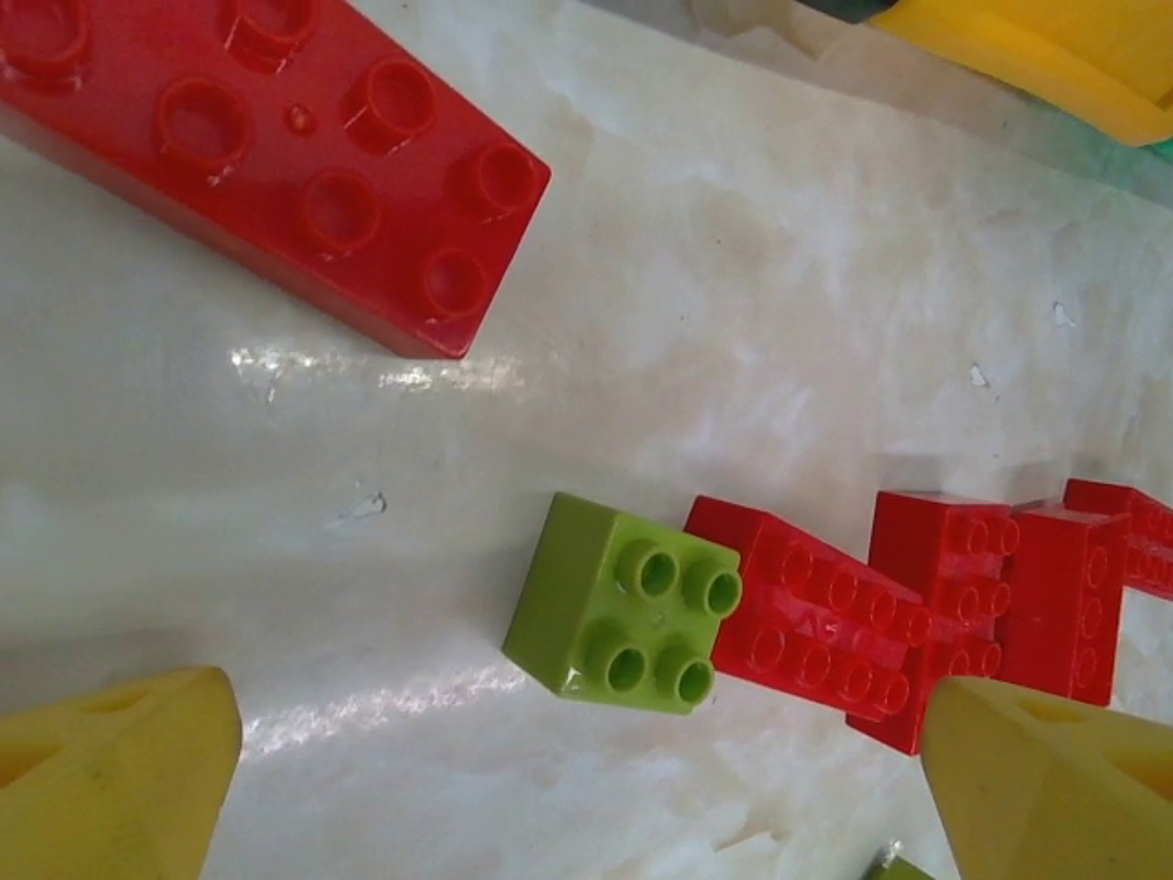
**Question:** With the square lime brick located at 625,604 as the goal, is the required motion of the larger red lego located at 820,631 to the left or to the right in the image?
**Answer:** left

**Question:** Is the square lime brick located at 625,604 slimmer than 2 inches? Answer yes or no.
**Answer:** yes

